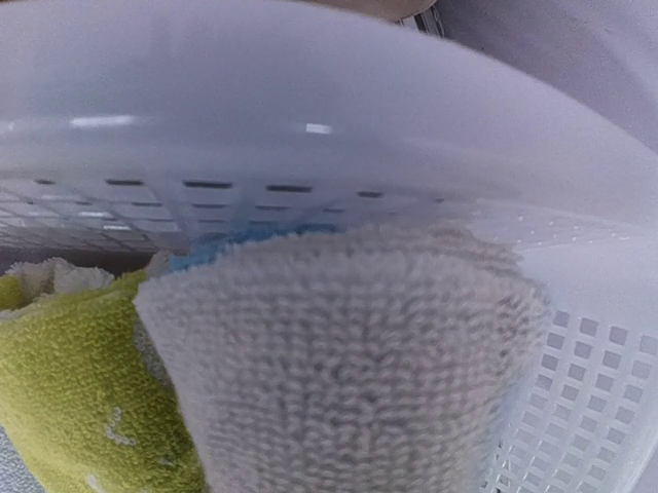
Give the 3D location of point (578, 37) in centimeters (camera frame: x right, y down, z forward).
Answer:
(11.4, -9.6, 11.4)

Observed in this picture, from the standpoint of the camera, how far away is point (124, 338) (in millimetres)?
62

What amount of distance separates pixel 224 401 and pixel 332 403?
19mm

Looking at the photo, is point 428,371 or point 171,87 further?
point 428,371

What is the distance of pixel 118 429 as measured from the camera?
0.060 metres

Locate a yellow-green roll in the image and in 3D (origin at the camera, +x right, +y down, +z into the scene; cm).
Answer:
(72, 390), at (-5.5, 3.1, 5.4)

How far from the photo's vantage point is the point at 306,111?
31mm

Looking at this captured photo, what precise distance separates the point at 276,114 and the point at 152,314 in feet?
0.160

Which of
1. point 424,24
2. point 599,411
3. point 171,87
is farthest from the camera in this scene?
point 424,24

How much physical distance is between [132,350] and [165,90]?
5.8 centimetres

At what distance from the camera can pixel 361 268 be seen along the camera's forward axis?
0.056 meters

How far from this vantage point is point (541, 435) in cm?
12.7

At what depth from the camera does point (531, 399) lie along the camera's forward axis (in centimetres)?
13.3

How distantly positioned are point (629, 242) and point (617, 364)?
5.0cm

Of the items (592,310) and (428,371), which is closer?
(428,371)

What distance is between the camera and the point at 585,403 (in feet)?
0.361

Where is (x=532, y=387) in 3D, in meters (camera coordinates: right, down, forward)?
(0.091, 0.066, 0.133)

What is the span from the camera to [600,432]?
10.1 centimetres
